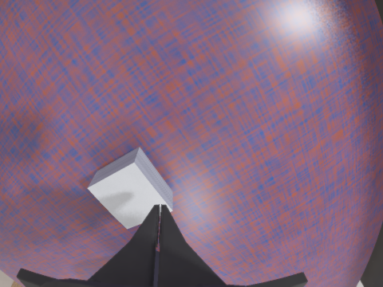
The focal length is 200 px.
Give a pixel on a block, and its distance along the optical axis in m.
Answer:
[131,188], 0.147 m

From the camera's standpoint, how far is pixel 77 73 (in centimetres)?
13.2

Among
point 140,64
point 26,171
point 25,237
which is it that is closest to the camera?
point 140,64

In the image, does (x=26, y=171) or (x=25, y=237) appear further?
(x=25, y=237)

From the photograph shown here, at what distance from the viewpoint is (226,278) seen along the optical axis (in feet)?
0.87

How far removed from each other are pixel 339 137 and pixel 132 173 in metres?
0.21

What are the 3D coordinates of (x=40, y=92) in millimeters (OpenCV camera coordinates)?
(-127, -44, 133)

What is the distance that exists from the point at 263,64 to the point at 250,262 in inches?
10.26

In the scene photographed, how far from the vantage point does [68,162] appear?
0.16 m

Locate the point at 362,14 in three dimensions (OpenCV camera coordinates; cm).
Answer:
(17.8, -12.9, 12.3)

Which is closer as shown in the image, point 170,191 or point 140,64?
point 140,64

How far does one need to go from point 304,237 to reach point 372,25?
287 mm

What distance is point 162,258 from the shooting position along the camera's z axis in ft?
0.26

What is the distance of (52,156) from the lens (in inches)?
6.23

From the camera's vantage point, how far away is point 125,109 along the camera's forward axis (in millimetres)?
148

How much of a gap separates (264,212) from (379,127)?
18.9 cm

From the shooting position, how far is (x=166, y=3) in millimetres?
119

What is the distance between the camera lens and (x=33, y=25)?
0.11 metres
